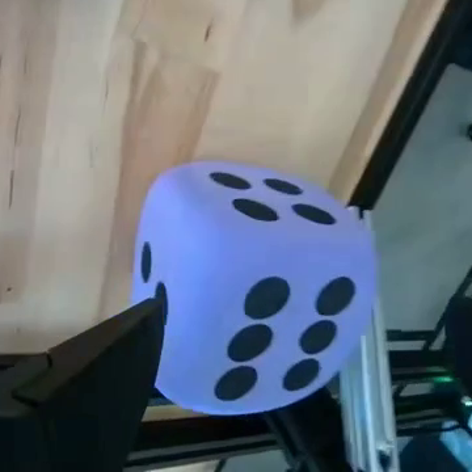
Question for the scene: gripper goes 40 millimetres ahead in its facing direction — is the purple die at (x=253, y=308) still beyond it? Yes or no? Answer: No
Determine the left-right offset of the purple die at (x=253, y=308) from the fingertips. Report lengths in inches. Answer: Just about 0.6 inches to the left.
